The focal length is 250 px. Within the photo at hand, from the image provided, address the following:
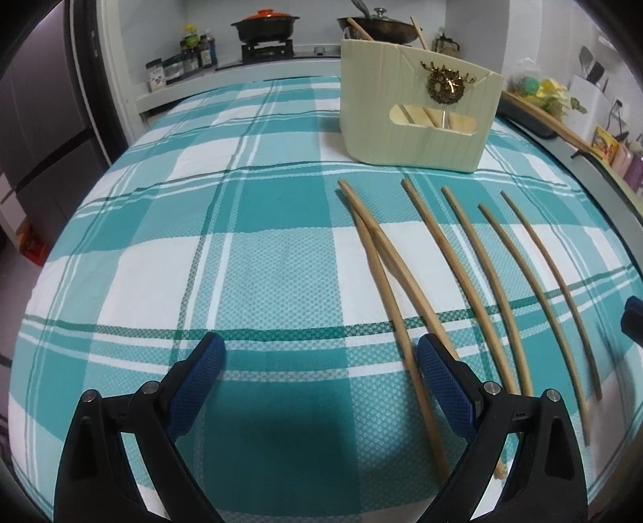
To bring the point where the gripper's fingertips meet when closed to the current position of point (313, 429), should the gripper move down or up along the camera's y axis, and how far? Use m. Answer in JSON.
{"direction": "down", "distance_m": 0.039}

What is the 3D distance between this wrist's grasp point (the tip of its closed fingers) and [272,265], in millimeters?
51

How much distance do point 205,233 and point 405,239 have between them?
14.5cm

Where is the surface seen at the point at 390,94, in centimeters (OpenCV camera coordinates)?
(6.0, -14.6, 16.8)

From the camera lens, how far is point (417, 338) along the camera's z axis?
0.397 ft

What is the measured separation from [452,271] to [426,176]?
116 millimetres

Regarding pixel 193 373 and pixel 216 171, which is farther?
pixel 216 171

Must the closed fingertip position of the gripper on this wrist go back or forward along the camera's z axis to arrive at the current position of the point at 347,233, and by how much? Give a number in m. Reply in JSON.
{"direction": "forward", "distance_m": 0.039}

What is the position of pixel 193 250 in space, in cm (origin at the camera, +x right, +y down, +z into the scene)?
(-9.0, -1.1, 16.2)

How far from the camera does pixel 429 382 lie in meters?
0.095

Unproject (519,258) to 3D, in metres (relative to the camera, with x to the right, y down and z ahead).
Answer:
(0.160, -0.007, 0.151)

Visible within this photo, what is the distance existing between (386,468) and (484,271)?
13.9cm

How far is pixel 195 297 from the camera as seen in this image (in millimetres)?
139

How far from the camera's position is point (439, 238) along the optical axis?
6.32 inches

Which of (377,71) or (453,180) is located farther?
(453,180)

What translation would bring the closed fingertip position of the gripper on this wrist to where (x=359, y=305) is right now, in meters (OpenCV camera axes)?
(0.022, -0.013, 0.005)

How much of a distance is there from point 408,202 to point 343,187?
55 millimetres

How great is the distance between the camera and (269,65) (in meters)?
0.491

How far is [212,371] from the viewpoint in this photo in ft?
0.324

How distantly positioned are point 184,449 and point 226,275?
107 mm

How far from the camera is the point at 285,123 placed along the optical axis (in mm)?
301

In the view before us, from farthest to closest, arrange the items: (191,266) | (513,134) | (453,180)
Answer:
(513,134), (453,180), (191,266)

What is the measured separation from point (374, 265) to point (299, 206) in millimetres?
77

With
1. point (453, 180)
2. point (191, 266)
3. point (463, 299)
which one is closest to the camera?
point (463, 299)

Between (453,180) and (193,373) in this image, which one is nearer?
(193,373)

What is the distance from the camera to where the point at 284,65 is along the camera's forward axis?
1.627ft

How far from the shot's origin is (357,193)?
0.644 ft
